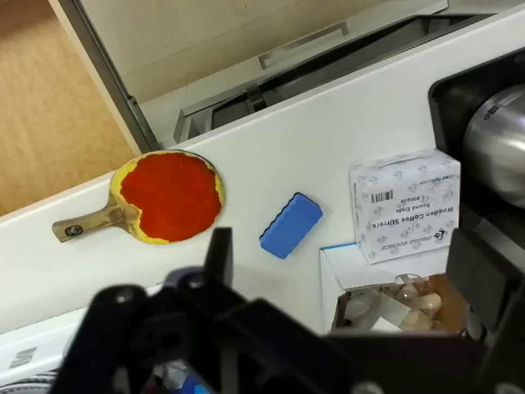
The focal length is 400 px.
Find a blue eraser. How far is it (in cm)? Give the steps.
Location: (291, 225)
Opposite edges: (268, 252), (312, 200)
Apparent span = sqrt((312 - 268)^2 + (252 - 200)^2) = 68 px
Actual span ≈ 11.6 cm
Depth = focal length * actual span / apparent span = 400 * 11.6 / 68 = 68.2 cm
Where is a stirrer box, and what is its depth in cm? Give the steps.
Location: (409, 207)
Opposite edges: (354, 216), (458, 194)
Apparent span = sqrt((458 - 354)^2 + (216 - 194)^2) = 106 px
Actual span ≈ 16.1 cm
Depth = focal length * actual span / apparent span = 400 * 16.1 / 106 = 60.8 cm
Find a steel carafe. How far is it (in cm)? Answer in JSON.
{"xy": [518, 145], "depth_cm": 56.2}
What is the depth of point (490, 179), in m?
0.615
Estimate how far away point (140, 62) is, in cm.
136.1
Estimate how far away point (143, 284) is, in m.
0.683
